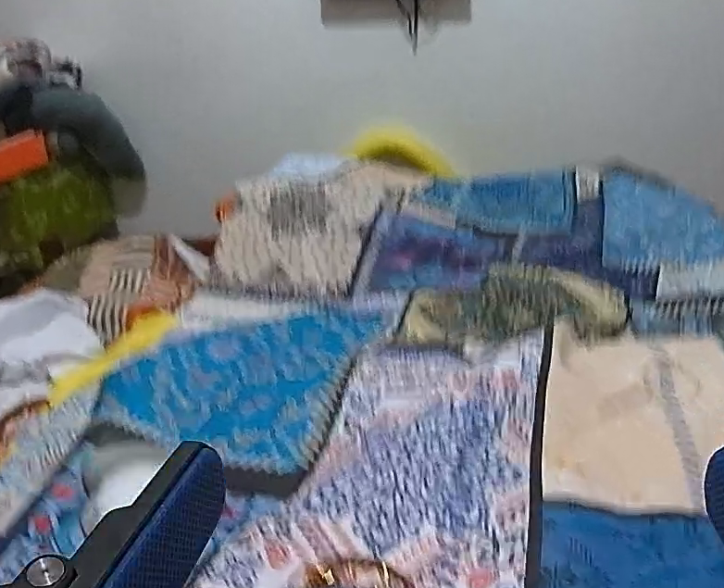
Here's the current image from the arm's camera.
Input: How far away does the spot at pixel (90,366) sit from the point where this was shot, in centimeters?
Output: The camera is separated from the spot at pixel (90,366) by 64.3 cm.
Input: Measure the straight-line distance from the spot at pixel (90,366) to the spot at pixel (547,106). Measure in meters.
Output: From the spot at pixel (90,366) to the spot at pixel (547,106) it is 1.299 m.
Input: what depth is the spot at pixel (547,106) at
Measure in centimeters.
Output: The spot at pixel (547,106) sits 144.2 cm from the camera.
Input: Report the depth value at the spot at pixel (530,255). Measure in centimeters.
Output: The distance between the lens and the spot at pixel (530,255) is 76.5 cm.
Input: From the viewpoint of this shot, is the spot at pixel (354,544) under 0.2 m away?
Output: no
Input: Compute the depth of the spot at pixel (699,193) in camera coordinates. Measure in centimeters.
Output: The camera is separated from the spot at pixel (699,193) by 143.2 cm.
